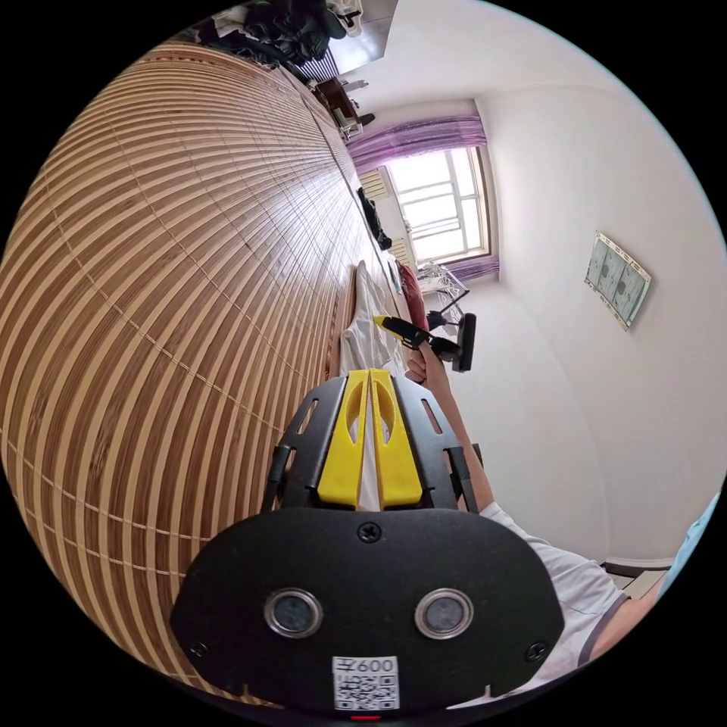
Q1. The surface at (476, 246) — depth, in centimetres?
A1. 378.1 centimetres or so.

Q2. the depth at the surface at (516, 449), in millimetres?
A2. Approximately 2480 millimetres.

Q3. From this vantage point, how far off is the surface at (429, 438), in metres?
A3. It's roughly 0.080 metres from the lens.

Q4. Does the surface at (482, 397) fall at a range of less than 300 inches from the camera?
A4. yes

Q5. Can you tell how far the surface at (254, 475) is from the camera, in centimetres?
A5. I'd estimate 12.6 centimetres.

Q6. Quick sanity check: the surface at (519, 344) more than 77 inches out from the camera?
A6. yes

